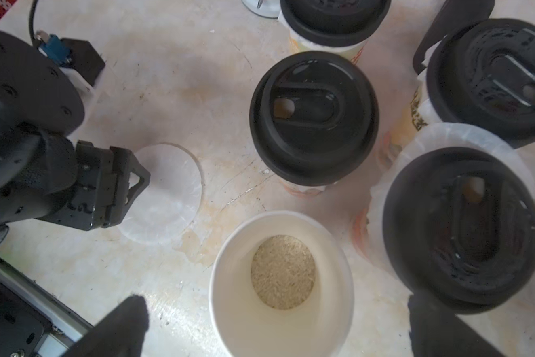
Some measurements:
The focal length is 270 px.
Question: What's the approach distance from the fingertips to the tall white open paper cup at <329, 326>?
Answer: about 5.4 cm

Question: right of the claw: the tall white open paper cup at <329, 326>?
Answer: yes

